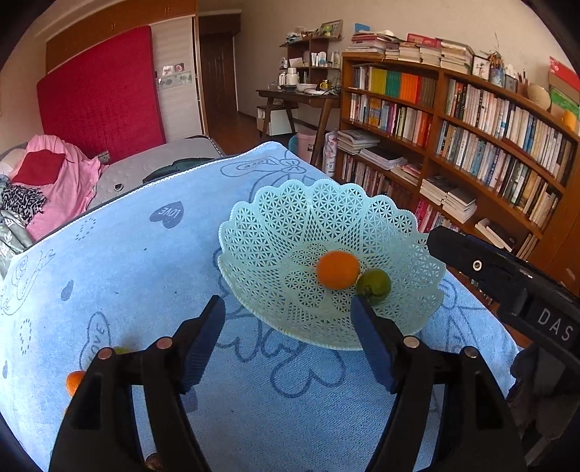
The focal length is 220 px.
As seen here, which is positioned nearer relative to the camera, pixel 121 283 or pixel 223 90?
pixel 121 283

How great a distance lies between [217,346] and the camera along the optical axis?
18.0 cm

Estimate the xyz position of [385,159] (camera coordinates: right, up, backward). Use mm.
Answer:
(666, 545, -1346)

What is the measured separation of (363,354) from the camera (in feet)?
0.547

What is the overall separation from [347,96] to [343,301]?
1.716 metres

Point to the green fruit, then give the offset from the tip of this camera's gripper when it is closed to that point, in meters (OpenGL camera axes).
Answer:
(374, 286), offset (0.079, -0.008, -0.059)

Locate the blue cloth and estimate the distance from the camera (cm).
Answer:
[127,261], 25.0 cm

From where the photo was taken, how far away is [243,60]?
342.7cm

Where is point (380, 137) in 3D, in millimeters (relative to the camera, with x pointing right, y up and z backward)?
(731, 811, -1523)

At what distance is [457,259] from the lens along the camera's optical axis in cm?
9.5

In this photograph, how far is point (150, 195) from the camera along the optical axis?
0.379 meters

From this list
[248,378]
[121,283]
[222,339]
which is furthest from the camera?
[121,283]

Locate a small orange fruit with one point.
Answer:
(74, 382)

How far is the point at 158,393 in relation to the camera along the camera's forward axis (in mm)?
47

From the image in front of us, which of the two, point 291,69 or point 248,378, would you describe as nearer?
point 248,378

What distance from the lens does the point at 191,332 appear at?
0.080 meters

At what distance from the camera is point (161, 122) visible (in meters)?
2.292

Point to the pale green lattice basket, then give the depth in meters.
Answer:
(275,218), 0.265 meters

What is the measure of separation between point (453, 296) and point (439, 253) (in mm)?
160

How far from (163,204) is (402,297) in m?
0.387

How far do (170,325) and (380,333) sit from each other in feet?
0.650
